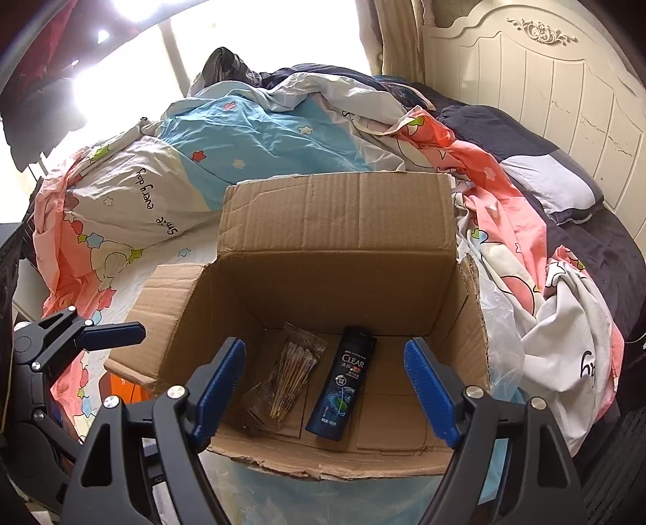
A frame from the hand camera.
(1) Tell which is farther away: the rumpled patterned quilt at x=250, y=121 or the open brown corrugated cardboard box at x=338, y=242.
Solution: The rumpled patterned quilt.
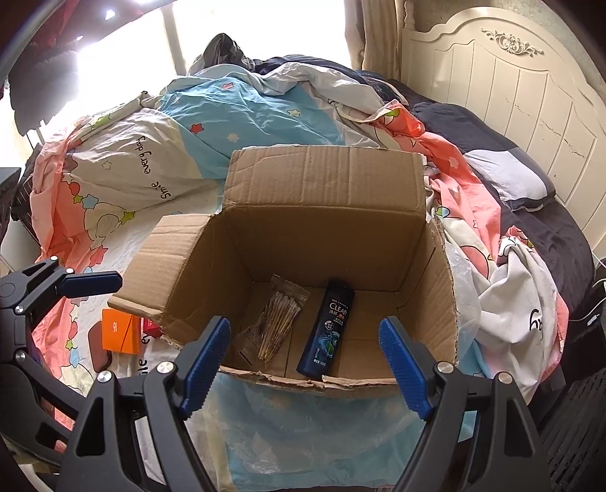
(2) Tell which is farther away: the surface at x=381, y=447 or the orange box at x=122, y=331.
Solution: The orange box at x=122, y=331.
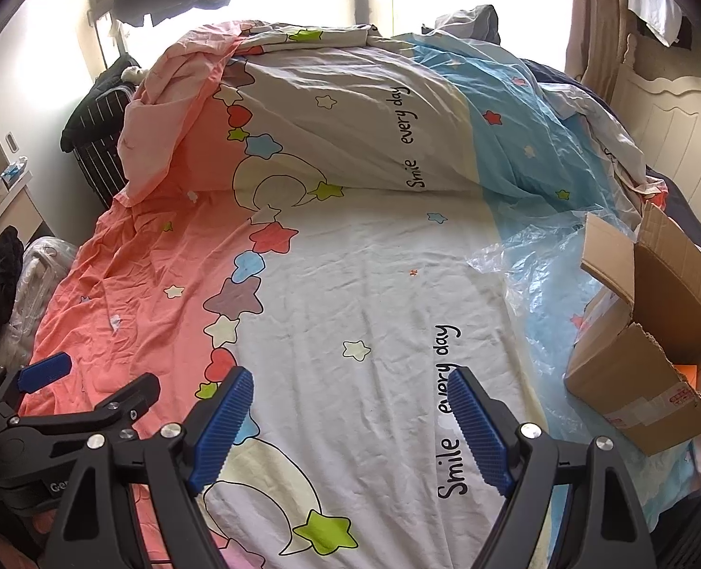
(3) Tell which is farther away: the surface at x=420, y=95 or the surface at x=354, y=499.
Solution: The surface at x=420, y=95.
